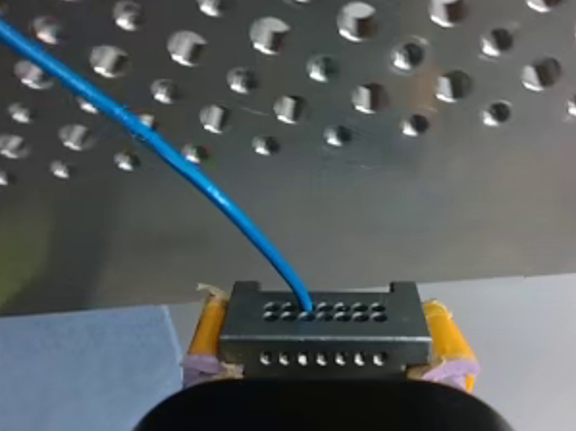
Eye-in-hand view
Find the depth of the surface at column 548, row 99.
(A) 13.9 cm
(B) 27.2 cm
A
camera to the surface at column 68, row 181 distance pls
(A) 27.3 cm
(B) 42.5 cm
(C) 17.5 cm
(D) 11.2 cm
C
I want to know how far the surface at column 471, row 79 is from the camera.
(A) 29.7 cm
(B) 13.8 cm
B
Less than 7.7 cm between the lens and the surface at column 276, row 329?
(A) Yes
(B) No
B
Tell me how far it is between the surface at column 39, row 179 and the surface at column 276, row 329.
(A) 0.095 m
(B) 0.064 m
A
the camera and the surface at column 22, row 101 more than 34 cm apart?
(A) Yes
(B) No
B
